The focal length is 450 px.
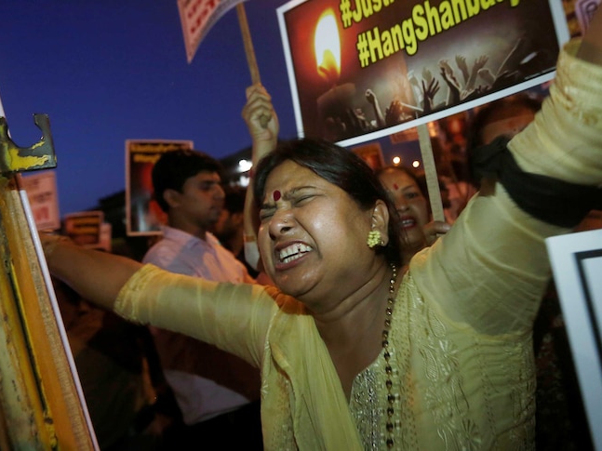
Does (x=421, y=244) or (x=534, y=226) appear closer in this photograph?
(x=534, y=226)

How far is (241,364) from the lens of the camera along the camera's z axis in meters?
2.81

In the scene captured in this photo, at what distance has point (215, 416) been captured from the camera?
2786 mm

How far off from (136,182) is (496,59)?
3746 millimetres

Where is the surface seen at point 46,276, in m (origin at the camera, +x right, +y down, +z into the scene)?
(-0.59, 0.12, 1.08)

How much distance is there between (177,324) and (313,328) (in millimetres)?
588

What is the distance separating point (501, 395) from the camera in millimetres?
1120

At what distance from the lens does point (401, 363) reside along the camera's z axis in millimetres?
1229

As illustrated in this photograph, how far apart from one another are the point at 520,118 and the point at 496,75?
1.61ft

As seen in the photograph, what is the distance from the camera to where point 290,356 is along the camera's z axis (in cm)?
154

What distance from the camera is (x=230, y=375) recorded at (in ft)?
9.18

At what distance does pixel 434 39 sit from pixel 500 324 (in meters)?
1.01

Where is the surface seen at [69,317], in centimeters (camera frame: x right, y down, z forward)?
(-144, 57, 288)

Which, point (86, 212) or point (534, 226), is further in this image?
point (86, 212)

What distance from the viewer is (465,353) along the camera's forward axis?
111 centimetres

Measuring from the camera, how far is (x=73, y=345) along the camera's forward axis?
283cm

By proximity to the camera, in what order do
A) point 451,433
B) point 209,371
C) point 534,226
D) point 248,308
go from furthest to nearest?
1. point 209,371
2. point 248,308
3. point 451,433
4. point 534,226

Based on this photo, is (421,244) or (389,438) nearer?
(389,438)

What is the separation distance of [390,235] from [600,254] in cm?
93

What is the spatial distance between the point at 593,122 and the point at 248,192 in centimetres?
160

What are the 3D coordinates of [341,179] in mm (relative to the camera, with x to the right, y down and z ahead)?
(134, -151, 1449)

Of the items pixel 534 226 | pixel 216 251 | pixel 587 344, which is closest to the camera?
pixel 587 344

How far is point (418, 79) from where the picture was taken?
158cm
